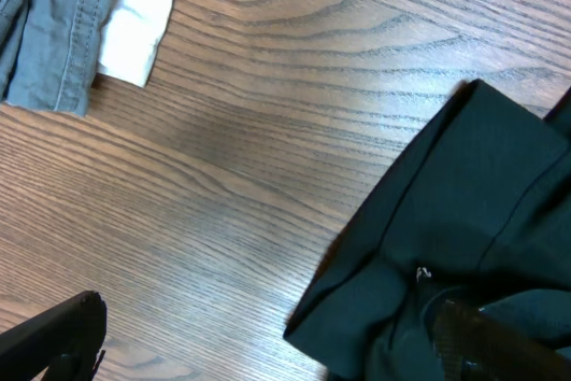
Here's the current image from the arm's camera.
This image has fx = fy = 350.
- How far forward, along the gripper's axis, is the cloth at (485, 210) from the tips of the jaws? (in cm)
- Approx. 11 centimetres
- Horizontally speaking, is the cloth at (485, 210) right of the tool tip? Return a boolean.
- True
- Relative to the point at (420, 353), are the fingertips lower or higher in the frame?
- Higher
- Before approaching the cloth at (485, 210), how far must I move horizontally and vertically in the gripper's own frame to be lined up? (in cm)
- 13 centimetres right / 3 centimetres down
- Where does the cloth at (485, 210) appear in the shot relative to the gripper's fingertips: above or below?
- Above
